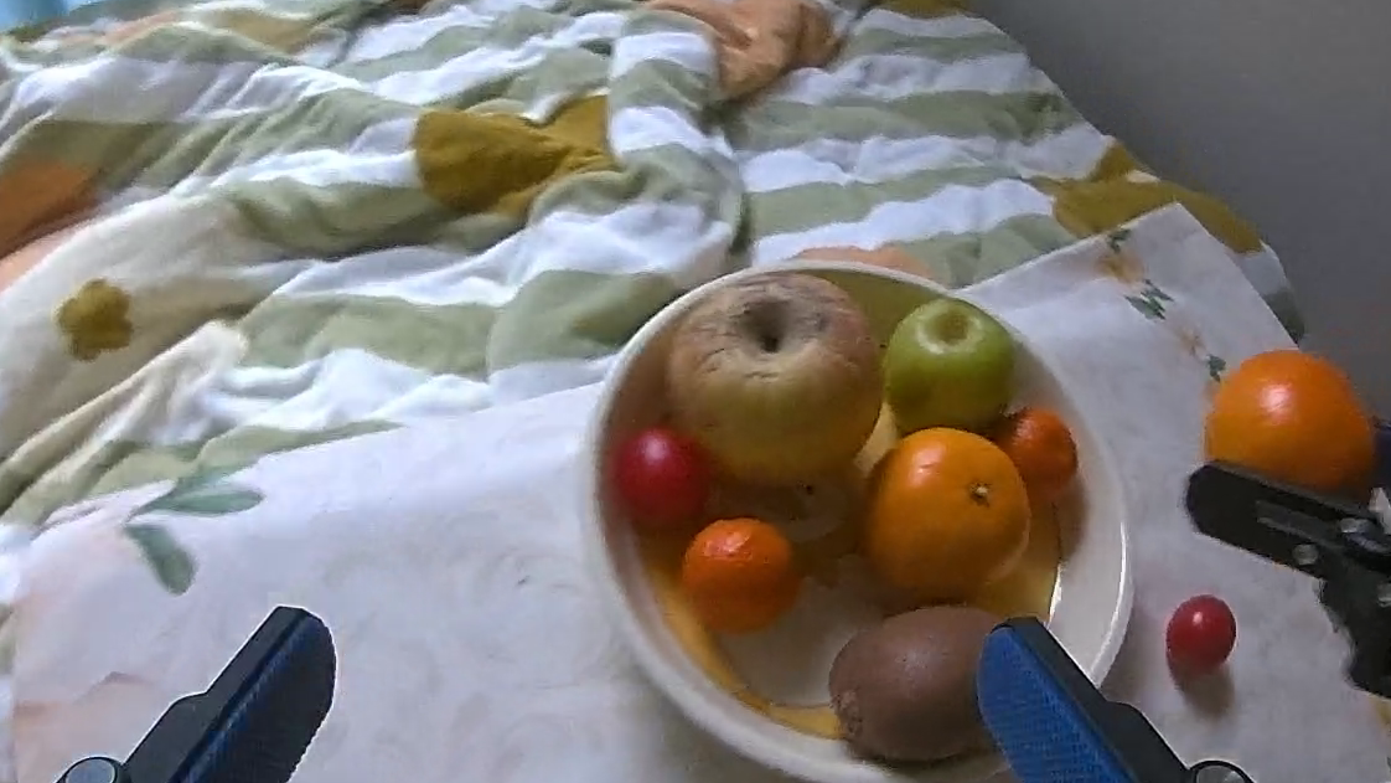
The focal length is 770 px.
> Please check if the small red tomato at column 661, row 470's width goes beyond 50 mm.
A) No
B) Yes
A)
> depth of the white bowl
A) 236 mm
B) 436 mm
A)
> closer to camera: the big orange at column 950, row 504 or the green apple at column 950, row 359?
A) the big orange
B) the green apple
A)
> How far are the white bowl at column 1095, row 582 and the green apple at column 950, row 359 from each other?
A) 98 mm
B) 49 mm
A)
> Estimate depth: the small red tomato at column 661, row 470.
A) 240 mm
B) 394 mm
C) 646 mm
A)
